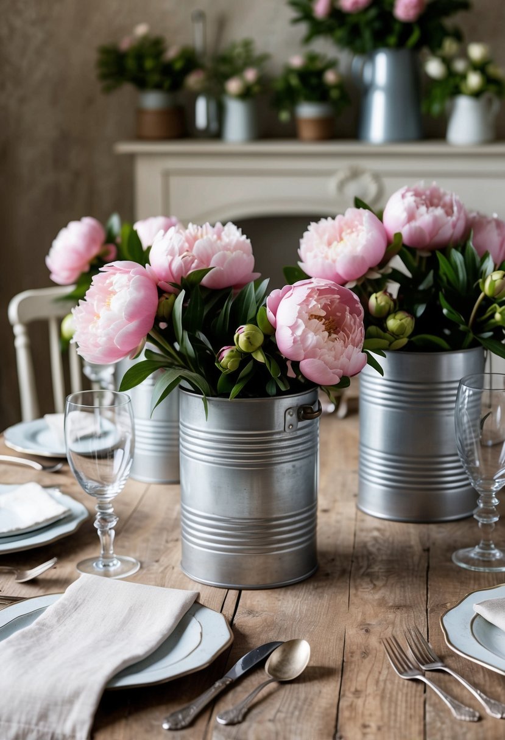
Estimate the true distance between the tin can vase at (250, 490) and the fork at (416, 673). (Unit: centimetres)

24.4 centimetres or so.

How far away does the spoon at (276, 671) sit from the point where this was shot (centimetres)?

Around 111.7 centimetres.

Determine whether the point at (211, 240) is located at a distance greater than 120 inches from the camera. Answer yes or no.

No.

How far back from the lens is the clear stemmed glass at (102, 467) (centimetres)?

Estimated at 129.2 centimetres.

